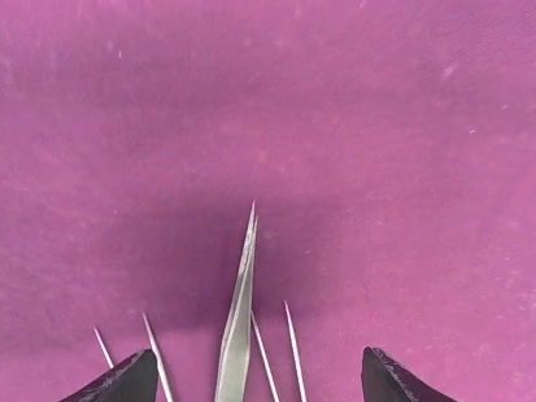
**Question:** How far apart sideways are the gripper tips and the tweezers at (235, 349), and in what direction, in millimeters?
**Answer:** left by 11 mm

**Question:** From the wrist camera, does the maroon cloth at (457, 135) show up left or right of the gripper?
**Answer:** right

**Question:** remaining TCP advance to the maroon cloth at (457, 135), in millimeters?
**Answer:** approximately 62 mm

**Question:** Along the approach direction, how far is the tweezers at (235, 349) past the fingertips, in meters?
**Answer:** approximately 0.021 m

